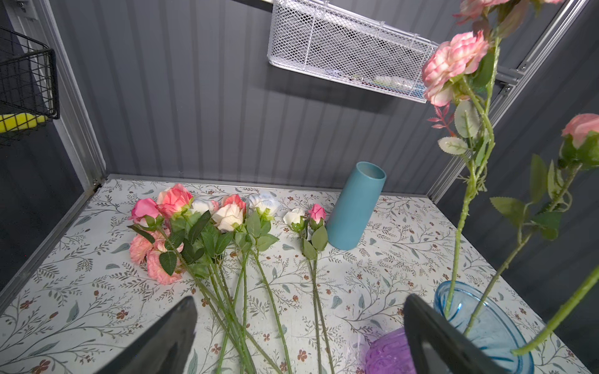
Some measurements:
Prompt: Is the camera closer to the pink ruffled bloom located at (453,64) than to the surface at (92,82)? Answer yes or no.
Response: Yes

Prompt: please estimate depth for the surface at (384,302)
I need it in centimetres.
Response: 47.8 cm

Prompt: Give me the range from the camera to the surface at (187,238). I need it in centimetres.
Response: 42.5 cm

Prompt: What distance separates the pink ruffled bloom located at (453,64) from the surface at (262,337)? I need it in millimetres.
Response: 462 mm

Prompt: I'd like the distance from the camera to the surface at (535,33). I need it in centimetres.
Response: 59.4 cm

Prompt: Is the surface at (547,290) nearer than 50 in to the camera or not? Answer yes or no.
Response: Yes

